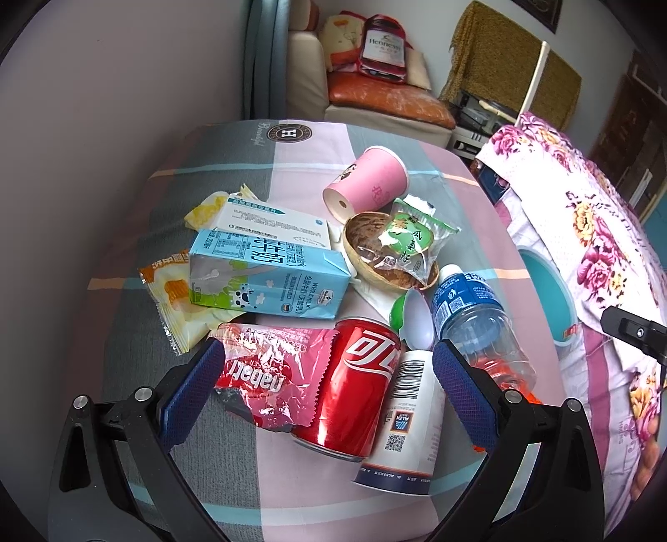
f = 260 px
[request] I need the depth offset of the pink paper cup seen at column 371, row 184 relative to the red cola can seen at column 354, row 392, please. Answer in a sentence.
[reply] It's 108 millimeters farther away.
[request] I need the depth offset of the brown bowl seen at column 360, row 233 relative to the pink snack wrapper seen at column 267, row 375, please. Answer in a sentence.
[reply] It's 102 millimeters farther away.
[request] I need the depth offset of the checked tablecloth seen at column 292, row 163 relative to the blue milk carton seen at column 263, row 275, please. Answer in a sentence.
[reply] It's 149 millimeters farther away.
